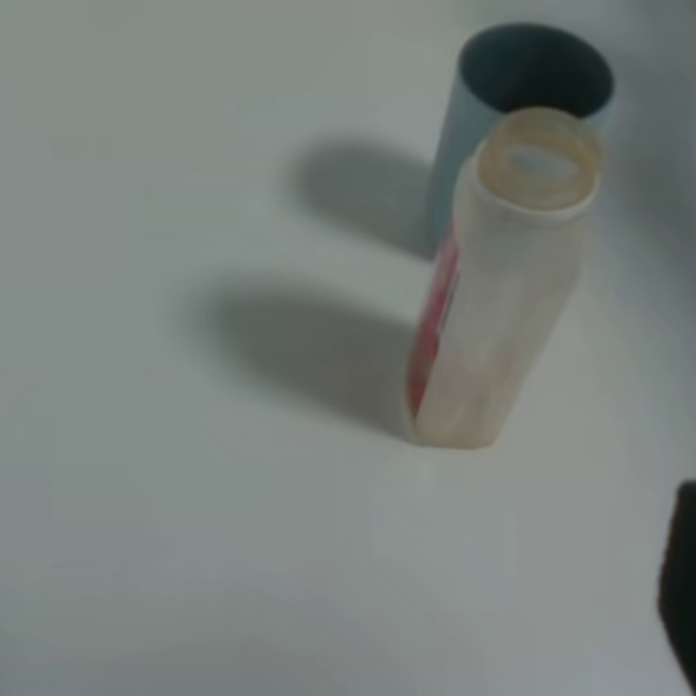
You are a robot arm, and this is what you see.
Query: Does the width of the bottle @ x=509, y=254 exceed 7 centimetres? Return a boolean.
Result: False
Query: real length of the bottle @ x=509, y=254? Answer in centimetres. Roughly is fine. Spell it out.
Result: Fifteen centimetres
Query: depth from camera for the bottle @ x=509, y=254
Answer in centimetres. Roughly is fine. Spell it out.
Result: Thirty-one centimetres
